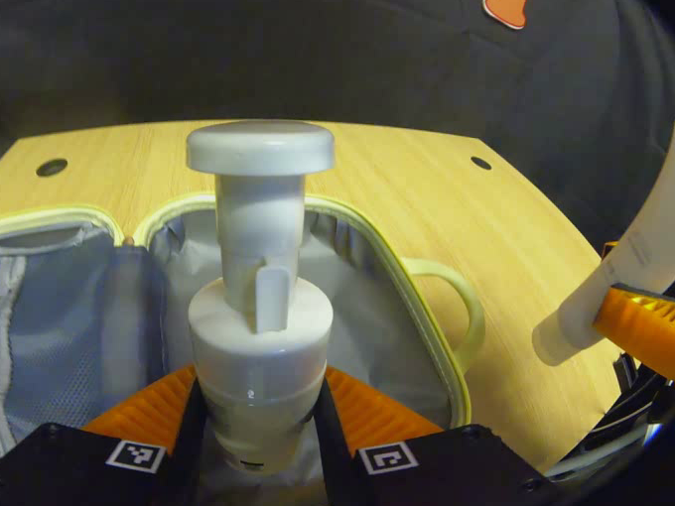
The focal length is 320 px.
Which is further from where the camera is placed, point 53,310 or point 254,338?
point 53,310

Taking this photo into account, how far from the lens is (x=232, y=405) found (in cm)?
9.6

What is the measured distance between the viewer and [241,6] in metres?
0.325

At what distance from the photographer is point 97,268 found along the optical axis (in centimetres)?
21.9

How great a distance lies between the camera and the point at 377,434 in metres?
0.090

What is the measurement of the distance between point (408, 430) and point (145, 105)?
612mm

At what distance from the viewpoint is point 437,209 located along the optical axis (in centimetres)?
49.7

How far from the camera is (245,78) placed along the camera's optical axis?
455mm

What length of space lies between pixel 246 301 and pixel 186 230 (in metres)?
0.240

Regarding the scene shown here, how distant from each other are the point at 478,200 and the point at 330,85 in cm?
36.9

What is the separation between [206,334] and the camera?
8.5 cm

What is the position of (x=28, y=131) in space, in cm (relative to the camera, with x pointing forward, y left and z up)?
(34.9, 58.4, 26.6)

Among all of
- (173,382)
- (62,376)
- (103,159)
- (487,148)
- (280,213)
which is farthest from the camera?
(487,148)

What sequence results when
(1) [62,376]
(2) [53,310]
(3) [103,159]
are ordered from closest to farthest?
(1) [62,376], (2) [53,310], (3) [103,159]

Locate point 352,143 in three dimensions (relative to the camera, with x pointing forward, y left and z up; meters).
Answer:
(0.596, -0.038, 0.243)

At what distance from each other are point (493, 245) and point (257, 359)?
47.6 centimetres

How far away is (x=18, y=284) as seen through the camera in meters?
0.183

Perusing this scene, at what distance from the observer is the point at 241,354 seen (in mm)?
83

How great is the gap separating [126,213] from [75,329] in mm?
212

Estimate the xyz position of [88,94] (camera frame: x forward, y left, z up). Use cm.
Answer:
(35.5, 41.2, 31.2)

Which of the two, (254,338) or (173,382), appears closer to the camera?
(254,338)

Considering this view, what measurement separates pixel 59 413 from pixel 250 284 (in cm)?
21.1

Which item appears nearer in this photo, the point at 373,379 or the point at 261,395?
the point at 261,395
